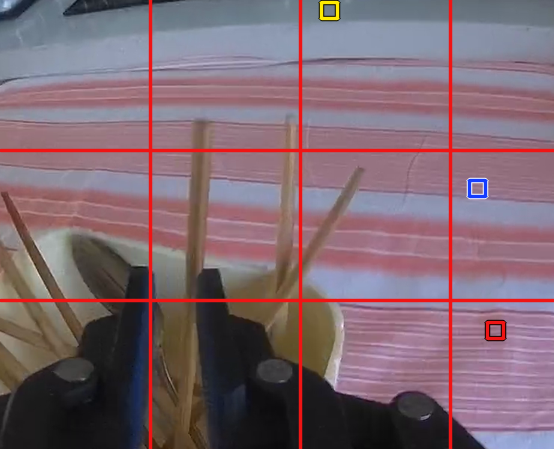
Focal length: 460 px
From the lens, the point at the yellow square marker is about 0.50 meters away.
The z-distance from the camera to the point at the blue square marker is 0.37 meters.
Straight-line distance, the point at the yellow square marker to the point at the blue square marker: 0.28 meters.
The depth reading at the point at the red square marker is 0.28 meters.
